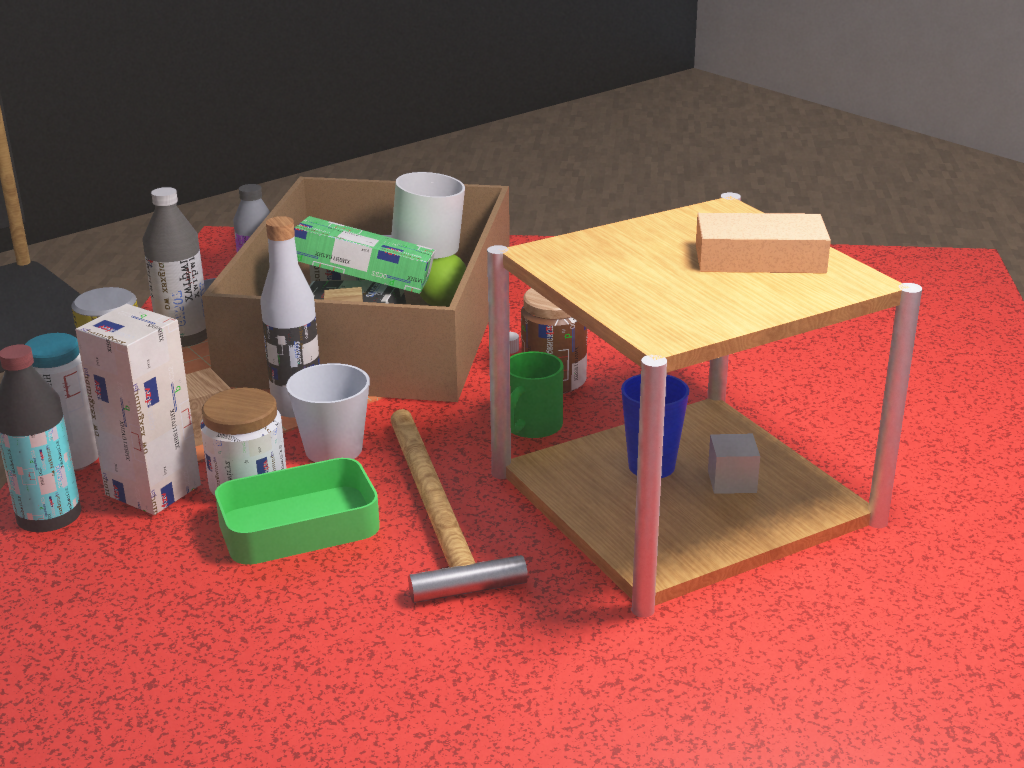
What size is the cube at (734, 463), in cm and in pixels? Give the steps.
Real size ≈ 6.0 cm
Endpoints: (734, 434), (734, 492)
Size in pixels = 492 − 434 = 58 px
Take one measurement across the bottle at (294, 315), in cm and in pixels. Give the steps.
Real size ≈ 5.9 cm
Endpoints: (262, 319), (314, 313)
Size in pixels = √((314 − 262)² + (319 − 313)²) = 52 px
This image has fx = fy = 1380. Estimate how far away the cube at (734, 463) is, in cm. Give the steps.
Depth = focal length × real size ÷ size in pixels = 1380 × 6.0 ÷ 58 = 142.8 cm
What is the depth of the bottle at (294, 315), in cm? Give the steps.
Depth = focal length × real size ÷ size in pixels = 1380 × 5.9 ÷ 52 = 156.6 cm
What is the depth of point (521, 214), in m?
4.356
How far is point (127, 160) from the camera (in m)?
4.282
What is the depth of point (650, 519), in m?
1.217
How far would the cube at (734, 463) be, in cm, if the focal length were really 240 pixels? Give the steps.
Depth = focal length × real size ÷ size in pixels = 240 × 6.0 ÷ 58 = 24.8 cm
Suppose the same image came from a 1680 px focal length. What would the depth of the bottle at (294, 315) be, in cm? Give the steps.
Depth = focal length × real size ÷ size in pixels = 1680 × 5.9 ÷ 52 = 190.6 cm
